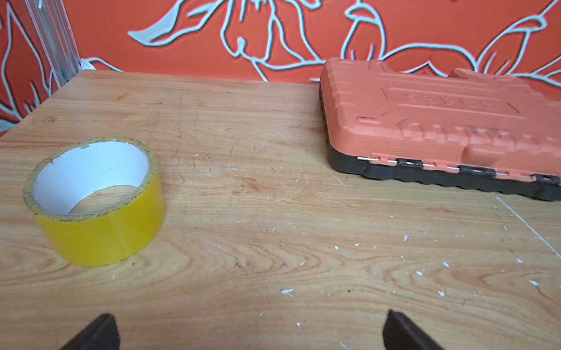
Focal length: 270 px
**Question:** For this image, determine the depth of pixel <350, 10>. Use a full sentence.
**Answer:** The z-distance from the camera to pixel <350, 10> is 455 millimetres.

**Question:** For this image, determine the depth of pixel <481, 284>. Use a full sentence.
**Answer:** The z-distance from the camera to pixel <481, 284> is 225 millimetres.

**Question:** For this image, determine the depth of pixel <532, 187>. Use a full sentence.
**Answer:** The z-distance from the camera to pixel <532, 187> is 297 millimetres.

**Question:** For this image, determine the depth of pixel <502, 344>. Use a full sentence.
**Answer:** The z-distance from the camera to pixel <502, 344> is 193 millimetres.

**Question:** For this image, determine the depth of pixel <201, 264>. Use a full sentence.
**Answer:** The z-distance from the camera to pixel <201, 264> is 200 millimetres.

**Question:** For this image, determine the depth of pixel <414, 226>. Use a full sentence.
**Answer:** The z-distance from the camera to pixel <414, 226> is 259 millimetres.

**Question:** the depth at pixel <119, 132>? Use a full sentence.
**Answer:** The depth of pixel <119, 132> is 313 millimetres.

